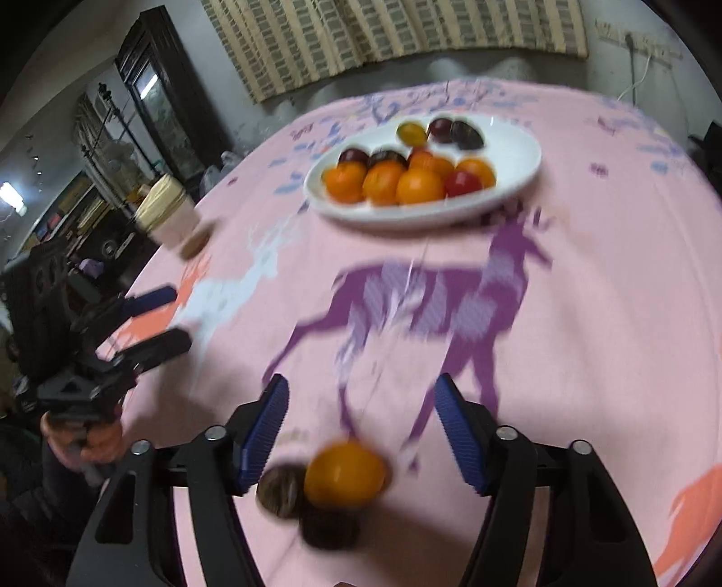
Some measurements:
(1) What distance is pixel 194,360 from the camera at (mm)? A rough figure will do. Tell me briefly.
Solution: About 226 millimeters from the camera.
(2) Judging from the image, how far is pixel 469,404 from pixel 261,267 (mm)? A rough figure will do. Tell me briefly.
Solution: About 241 millimeters, straight-line.
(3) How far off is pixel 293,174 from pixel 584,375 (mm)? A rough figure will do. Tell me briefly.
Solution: Estimated: 440 millimeters.
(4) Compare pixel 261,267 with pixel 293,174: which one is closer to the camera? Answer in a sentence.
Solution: That's pixel 261,267.
